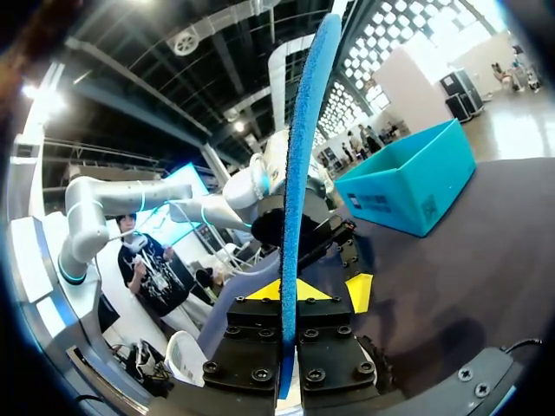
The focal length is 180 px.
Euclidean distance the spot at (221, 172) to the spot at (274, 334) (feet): 23.0
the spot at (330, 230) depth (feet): 0.7
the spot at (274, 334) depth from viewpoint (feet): 0.2
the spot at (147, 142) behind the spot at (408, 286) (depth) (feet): 12.7
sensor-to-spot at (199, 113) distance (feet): 16.6
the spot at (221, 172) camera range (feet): 21.0
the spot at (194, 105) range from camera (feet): 15.0
